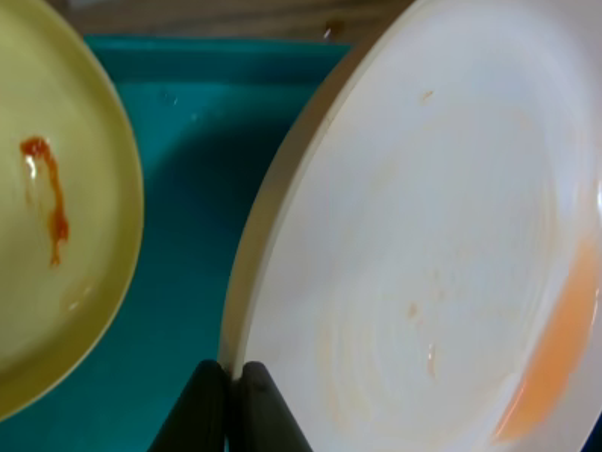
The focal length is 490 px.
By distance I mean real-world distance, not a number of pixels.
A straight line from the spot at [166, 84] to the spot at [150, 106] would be 1.2 cm long.
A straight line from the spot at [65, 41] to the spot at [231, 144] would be 8.4 cm long.
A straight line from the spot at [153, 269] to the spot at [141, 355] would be 4.0 cm long.
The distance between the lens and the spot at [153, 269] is 21.8 cm.
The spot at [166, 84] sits 21.4 cm from the camera.
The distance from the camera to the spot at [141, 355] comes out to 21.9 cm.
